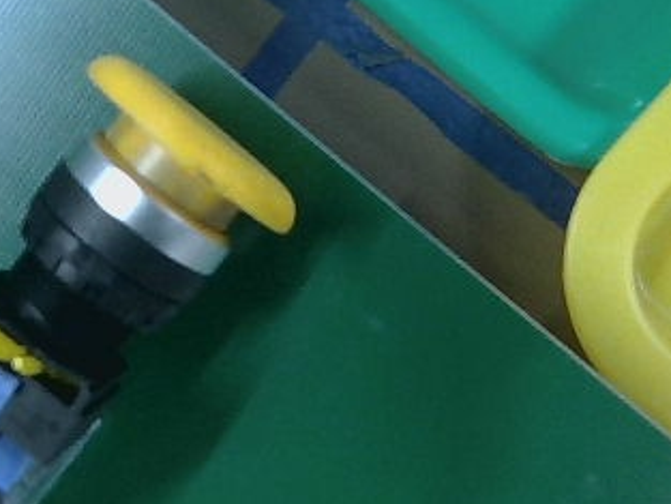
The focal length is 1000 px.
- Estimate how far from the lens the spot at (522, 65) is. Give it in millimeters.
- 223 millimeters
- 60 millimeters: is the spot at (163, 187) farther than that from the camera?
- yes
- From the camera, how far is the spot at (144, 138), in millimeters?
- 138 millimeters
